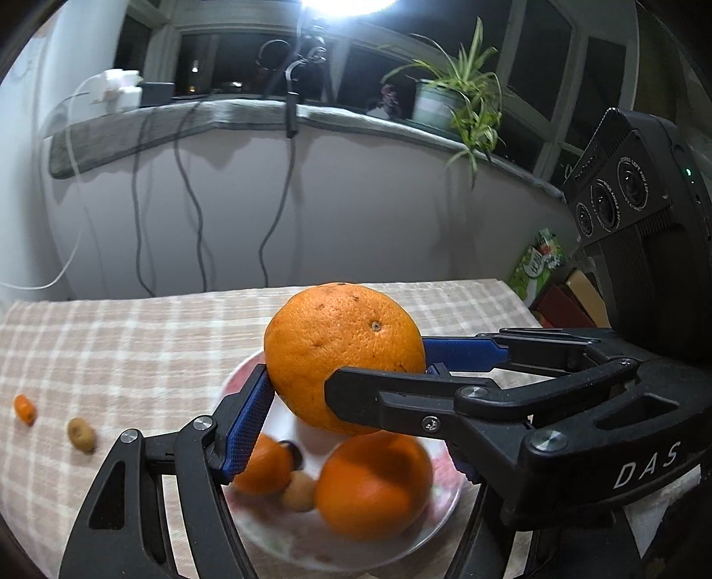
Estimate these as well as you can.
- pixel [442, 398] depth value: 6.5cm
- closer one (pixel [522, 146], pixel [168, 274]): pixel [168, 274]
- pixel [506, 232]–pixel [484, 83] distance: 42.4cm
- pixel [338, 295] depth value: 11.1cm
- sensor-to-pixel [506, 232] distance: 65.3cm
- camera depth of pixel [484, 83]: 33.1cm
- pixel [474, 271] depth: 71.3cm
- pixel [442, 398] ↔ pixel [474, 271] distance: 73.0cm
